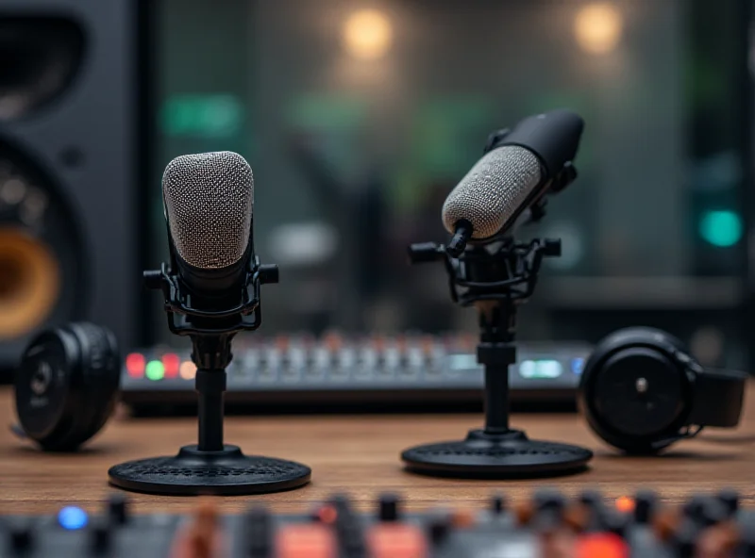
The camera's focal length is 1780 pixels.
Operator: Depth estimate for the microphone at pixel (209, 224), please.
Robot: About 104.2 cm
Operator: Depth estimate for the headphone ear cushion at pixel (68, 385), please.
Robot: About 124.0 cm
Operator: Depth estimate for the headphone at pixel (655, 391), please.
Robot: About 122.2 cm
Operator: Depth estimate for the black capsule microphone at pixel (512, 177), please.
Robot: About 111.3 cm
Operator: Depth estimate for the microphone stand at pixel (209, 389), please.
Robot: About 111.0 cm
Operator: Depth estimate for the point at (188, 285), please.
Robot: About 107.8 cm
